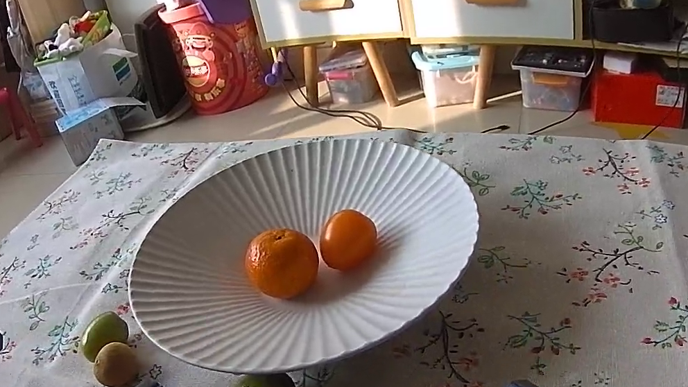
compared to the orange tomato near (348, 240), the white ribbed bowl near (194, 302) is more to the left in this shot.
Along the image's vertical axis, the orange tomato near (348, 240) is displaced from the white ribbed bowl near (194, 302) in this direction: up.
